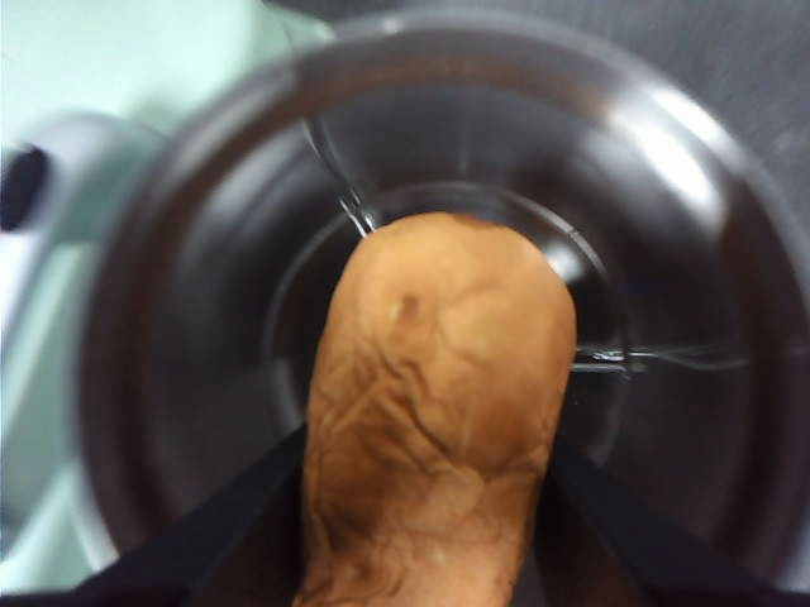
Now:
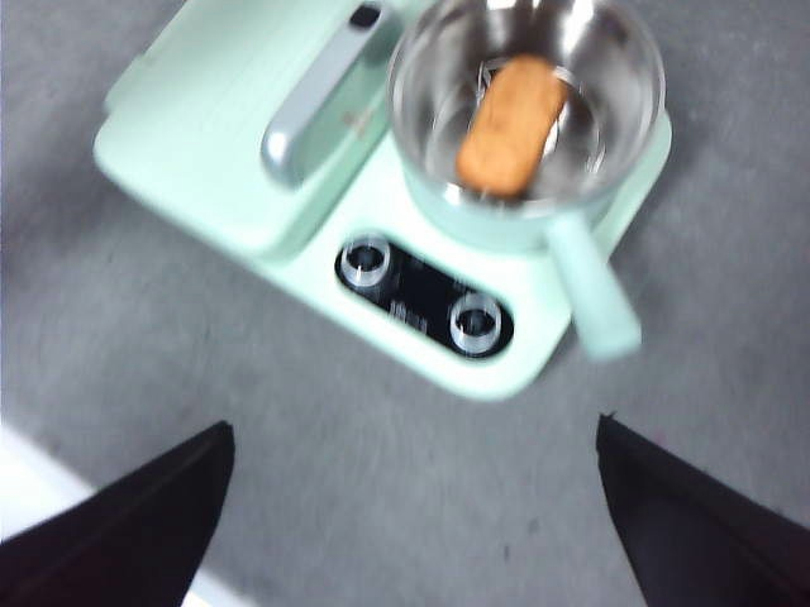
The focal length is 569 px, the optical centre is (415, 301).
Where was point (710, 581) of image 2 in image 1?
on the gripper
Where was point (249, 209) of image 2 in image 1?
out of view
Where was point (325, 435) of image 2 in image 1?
out of view
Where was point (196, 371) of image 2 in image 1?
out of view
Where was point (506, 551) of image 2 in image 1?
out of view
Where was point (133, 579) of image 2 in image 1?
on the gripper
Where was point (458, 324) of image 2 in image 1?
out of view
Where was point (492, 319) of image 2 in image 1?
out of view
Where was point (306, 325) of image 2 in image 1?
out of view
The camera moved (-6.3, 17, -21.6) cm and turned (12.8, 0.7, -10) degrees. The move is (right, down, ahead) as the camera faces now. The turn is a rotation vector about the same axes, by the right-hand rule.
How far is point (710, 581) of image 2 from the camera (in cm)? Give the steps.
In image 1: it moves with the camera, so can't triangulate
Depth ≈ 8.3 cm
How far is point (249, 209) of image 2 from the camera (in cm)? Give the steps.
In image 1: out of view, so can't triangulate
Depth ≈ 37.9 cm
